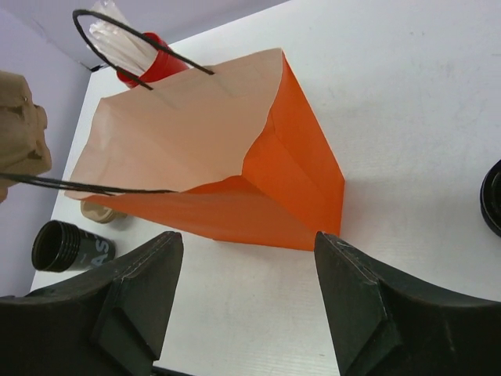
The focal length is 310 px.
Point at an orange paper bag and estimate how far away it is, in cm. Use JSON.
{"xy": [237, 192], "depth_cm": 22.8}
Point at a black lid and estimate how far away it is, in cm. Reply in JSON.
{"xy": [491, 186], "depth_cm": 29.2}
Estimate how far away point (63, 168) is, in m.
0.851
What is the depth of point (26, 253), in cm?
75.5
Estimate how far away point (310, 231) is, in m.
0.325
